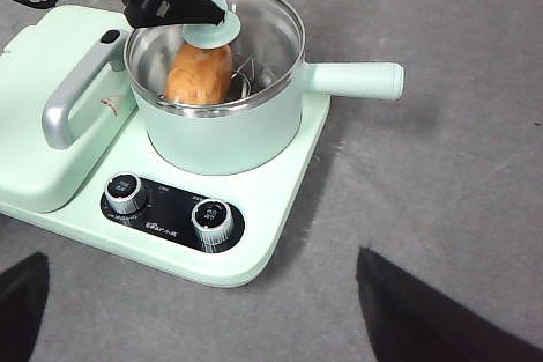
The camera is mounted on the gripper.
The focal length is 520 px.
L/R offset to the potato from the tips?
The horizontal offset in the image from the tool tip to the potato is 0.2 centimeters to the left.
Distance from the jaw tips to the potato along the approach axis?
Along the gripper's pointing direction, the potato lies ahead of the fingertips by 32.9 centimeters.
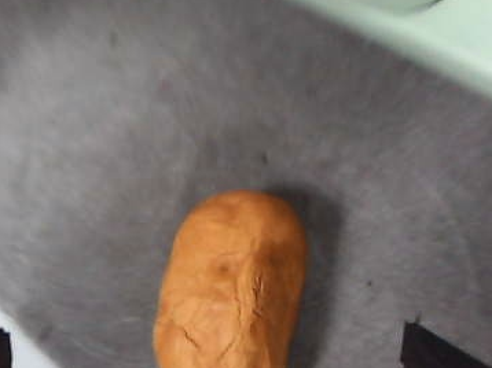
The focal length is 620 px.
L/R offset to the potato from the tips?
The horizontal offset in the image from the tool tip to the potato is 0.9 centimeters to the right.
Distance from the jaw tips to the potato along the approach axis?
Along the gripper's pointing direction, the potato lies ahead of the fingertips by 9.7 centimeters.
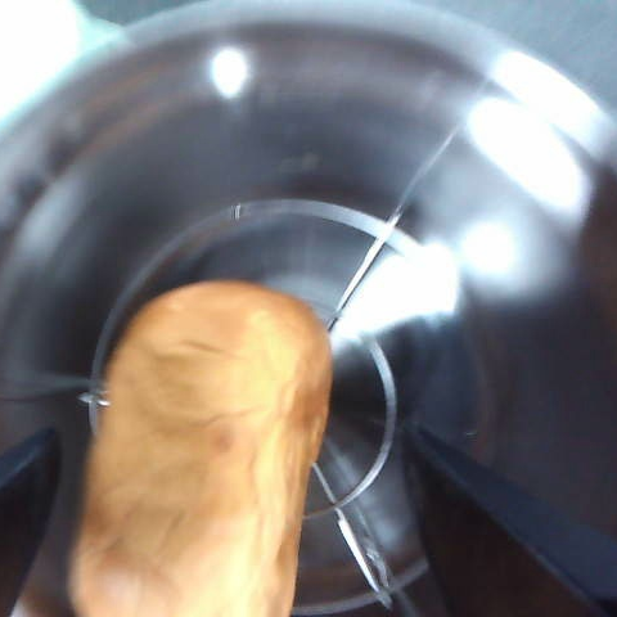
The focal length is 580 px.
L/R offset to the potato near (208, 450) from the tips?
The horizontal offset in the image from the tool tip to the potato near (208, 450) is 0.5 centimeters to the left.
